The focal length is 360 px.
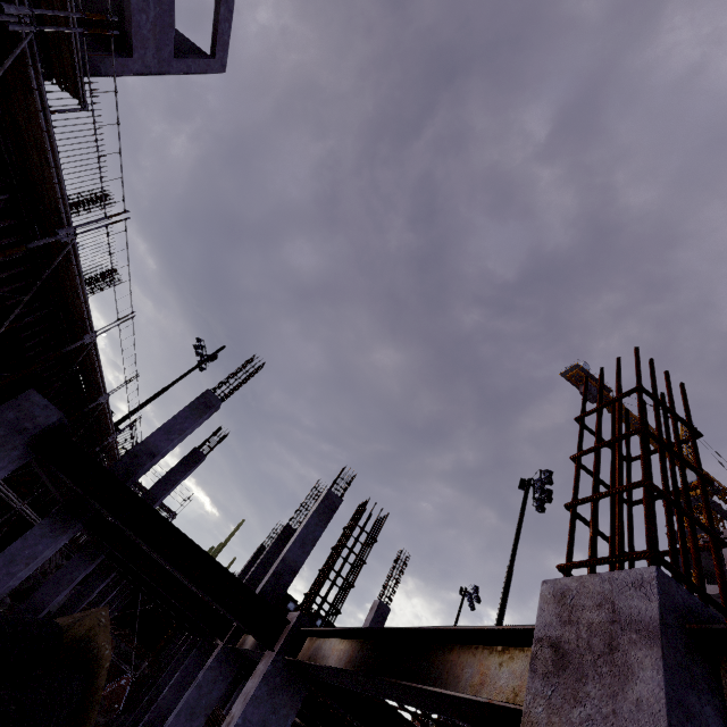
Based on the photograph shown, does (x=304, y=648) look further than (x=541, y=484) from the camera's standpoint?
No

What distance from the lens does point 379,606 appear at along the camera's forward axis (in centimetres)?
1496

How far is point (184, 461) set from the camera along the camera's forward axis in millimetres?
14797

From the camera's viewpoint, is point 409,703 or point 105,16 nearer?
point 409,703

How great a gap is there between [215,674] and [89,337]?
976 centimetres

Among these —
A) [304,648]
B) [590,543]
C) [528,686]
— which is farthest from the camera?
[304,648]

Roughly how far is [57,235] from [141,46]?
33.5 feet

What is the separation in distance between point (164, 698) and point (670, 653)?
1512cm

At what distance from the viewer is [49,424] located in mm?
5102

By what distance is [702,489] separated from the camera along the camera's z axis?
2094mm

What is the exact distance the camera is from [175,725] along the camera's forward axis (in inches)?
293

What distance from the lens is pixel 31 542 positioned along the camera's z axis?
26.2 feet

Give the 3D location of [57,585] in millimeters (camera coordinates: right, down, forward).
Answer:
(-9560, 6935, 11352)

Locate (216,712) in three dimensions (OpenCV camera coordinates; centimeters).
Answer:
(-746, 1772, 1844)

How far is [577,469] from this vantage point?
94.5 inches

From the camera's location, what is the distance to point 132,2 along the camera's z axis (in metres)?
12.2

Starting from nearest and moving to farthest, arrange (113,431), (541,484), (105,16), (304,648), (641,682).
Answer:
(641,682) → (304,648) → (105,16) → (113,431) → (541,484)

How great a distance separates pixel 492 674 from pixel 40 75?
9763 millimetres

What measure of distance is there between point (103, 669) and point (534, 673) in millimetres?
11086

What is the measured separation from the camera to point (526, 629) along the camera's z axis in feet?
6.44

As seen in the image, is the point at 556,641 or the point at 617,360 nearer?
the point at 556,641

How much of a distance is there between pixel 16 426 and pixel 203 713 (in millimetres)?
7251

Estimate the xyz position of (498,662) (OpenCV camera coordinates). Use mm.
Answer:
(798, 1774, 2154)
